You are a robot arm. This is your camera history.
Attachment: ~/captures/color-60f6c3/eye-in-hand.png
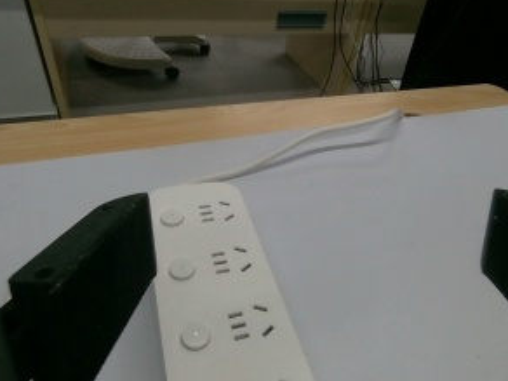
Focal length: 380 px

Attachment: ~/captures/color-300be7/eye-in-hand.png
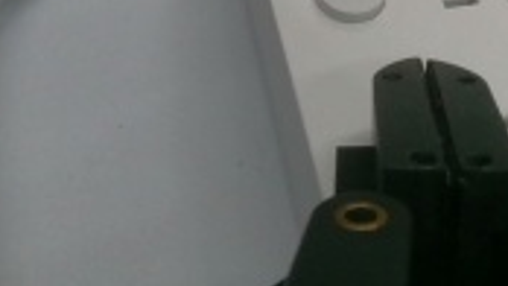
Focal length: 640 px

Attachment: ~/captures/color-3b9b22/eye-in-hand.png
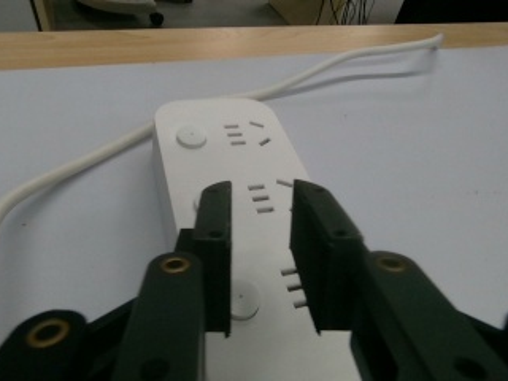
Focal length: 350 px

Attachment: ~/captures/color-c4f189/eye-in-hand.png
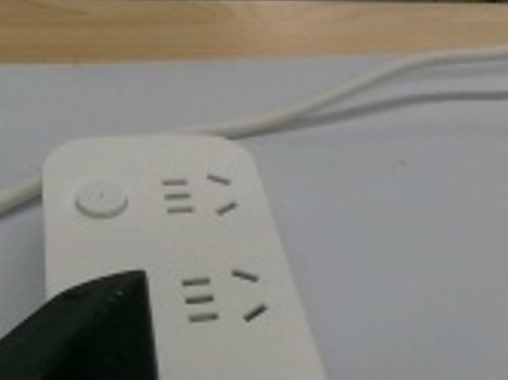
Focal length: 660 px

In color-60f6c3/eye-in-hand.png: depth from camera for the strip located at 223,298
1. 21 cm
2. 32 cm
1
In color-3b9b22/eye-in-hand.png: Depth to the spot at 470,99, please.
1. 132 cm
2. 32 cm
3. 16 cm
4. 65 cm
2
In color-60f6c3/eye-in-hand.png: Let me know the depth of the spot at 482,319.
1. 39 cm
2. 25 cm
2
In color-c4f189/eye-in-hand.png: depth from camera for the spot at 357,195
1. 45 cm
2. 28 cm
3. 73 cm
2
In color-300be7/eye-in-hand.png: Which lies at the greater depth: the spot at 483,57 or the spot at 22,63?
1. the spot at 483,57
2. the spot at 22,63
2
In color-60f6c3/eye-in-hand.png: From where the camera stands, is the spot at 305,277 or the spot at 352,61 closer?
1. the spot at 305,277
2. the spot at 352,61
1
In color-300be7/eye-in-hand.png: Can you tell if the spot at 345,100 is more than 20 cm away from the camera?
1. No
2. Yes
1
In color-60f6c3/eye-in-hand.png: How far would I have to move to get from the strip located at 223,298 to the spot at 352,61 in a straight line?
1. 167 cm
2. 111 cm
1
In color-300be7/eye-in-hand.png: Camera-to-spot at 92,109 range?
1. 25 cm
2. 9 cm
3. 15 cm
3
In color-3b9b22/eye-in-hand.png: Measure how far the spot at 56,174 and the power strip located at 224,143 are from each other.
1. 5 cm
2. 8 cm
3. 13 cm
2
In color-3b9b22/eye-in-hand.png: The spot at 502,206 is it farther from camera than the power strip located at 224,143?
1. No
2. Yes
2
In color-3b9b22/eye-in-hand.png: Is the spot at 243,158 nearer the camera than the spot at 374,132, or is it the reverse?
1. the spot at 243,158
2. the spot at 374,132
1
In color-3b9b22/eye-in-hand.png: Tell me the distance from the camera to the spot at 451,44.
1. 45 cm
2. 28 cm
1
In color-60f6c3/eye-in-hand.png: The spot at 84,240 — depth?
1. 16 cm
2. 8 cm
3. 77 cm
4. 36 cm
2
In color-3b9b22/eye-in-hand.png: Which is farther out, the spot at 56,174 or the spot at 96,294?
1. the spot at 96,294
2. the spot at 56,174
2
